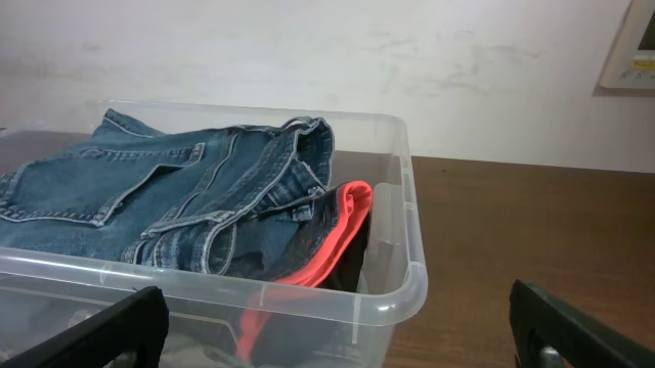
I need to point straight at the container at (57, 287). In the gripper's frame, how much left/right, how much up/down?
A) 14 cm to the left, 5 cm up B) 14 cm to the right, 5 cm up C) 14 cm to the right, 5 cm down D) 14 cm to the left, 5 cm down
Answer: D
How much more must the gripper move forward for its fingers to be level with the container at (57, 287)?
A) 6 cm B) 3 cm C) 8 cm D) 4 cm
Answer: A
